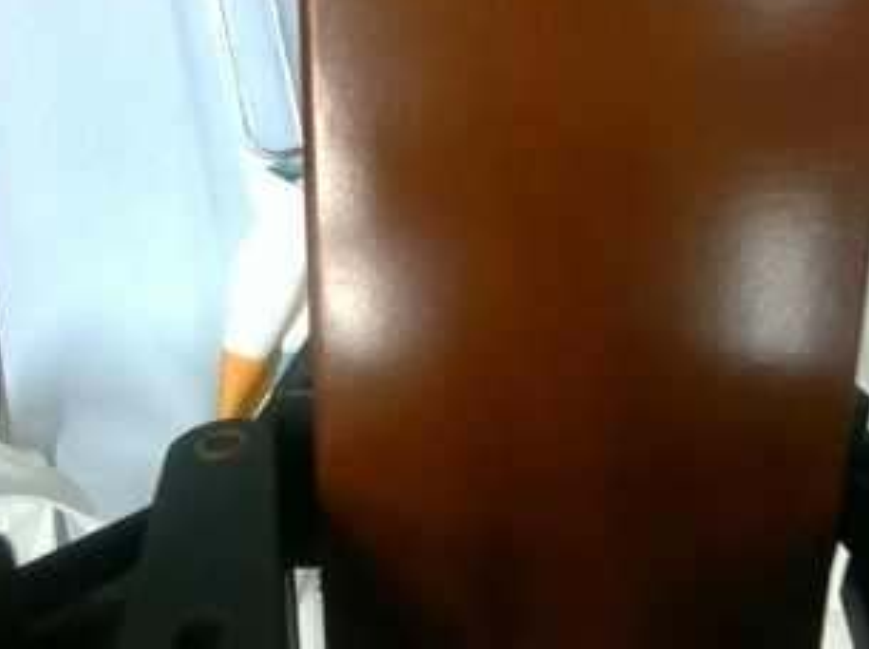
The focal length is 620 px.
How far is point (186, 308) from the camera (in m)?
0.248
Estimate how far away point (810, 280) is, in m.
0.066
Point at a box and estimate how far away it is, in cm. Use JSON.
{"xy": [588, 291], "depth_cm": 6.7}
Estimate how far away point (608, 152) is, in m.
0.064
